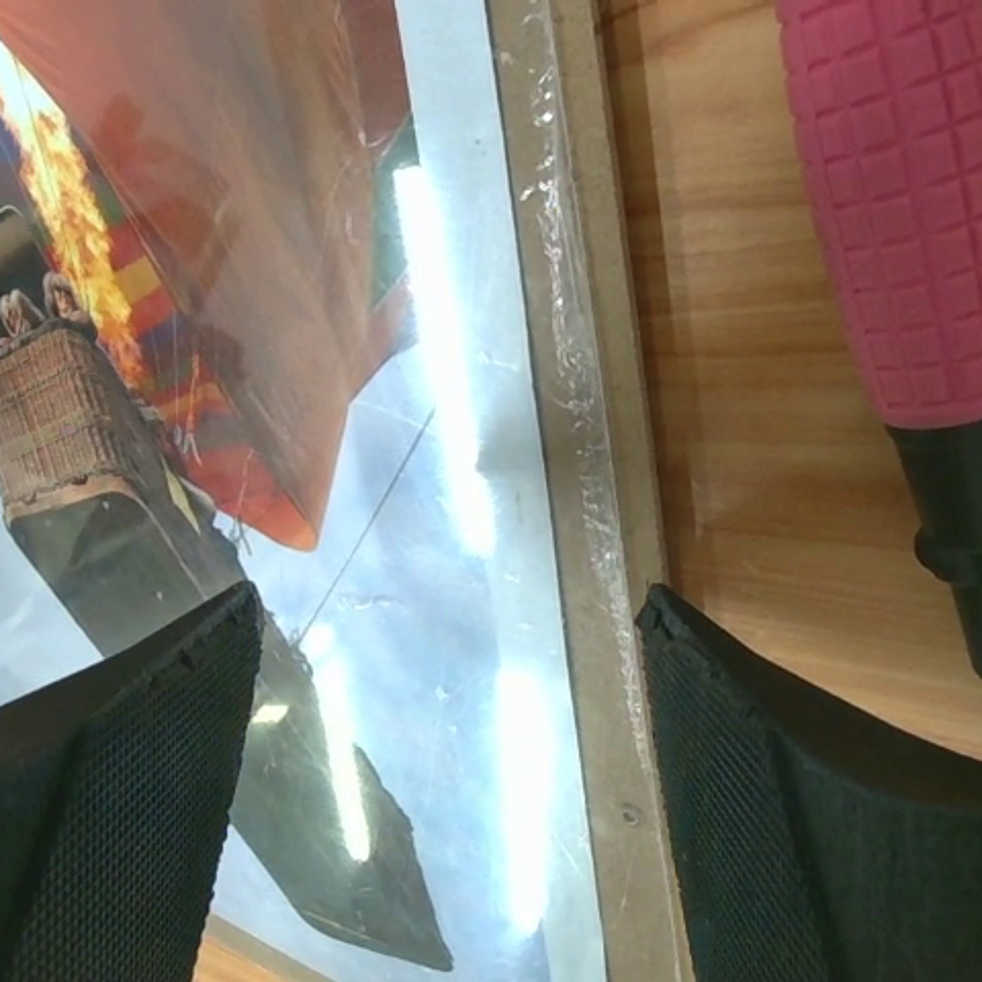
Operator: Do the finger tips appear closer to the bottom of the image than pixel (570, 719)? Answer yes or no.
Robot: no
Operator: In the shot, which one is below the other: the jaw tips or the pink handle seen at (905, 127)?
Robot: the jaw tips
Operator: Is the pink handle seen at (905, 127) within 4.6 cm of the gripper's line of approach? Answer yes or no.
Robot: no
